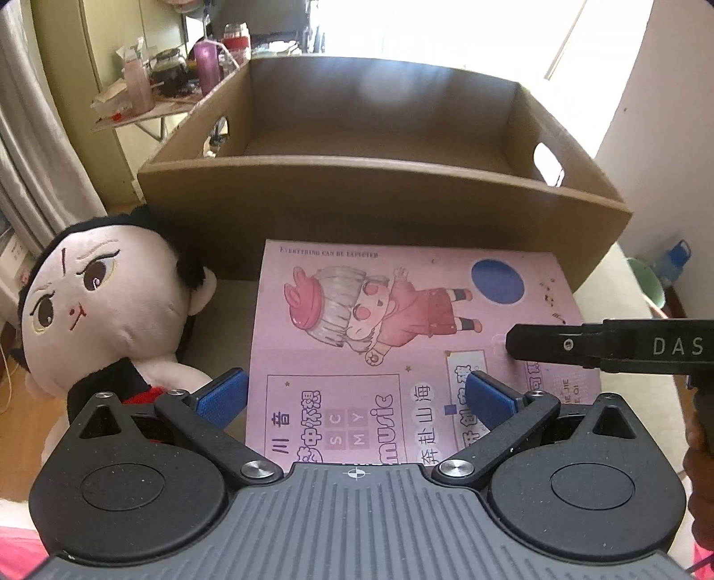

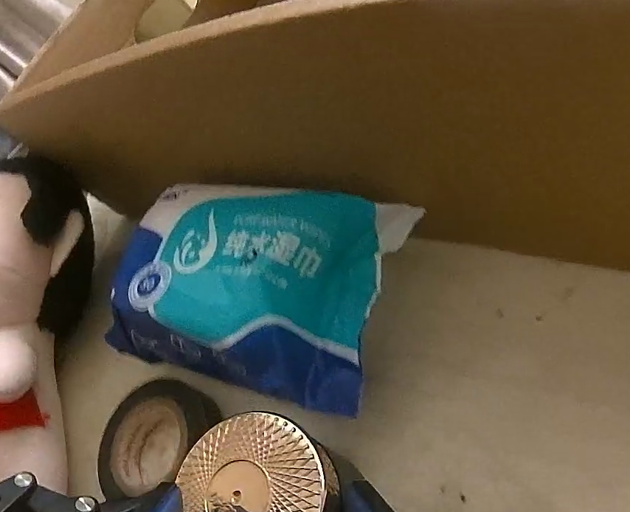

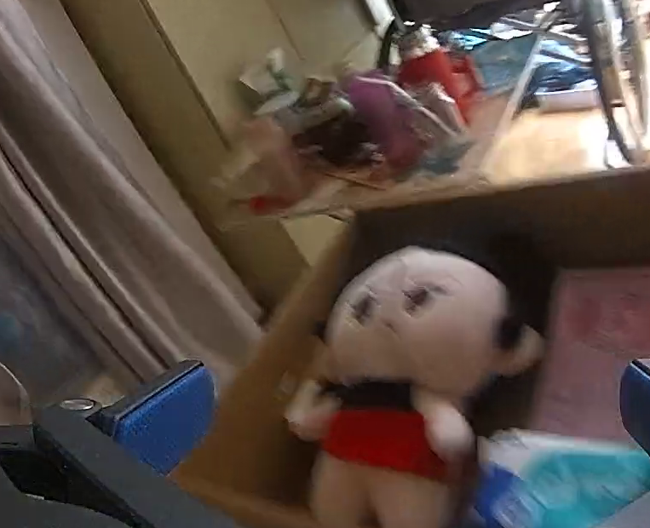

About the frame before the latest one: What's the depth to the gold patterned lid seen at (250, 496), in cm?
12.0

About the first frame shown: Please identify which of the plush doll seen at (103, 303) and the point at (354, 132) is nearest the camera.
plush doll seen at (103, 303)

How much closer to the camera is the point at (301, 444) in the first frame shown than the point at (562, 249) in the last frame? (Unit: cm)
28.8

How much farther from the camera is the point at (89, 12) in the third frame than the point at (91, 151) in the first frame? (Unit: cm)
34.5

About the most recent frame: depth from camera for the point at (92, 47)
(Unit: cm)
125.9

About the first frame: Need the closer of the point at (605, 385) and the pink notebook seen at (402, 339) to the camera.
pink notebook seen at (402, 339)

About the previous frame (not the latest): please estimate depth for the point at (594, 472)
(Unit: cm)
13.3

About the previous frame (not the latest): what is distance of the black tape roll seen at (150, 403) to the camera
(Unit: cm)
20.2

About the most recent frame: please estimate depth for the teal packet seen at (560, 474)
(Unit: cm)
27.6

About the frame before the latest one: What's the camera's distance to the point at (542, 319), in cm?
16.9

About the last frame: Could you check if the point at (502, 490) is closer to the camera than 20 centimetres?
no

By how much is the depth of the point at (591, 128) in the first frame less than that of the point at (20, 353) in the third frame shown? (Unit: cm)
50.6

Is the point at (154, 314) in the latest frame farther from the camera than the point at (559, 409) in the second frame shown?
yes

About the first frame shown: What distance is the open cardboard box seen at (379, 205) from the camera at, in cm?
19.5

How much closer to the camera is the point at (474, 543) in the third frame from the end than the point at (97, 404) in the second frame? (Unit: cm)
20.3

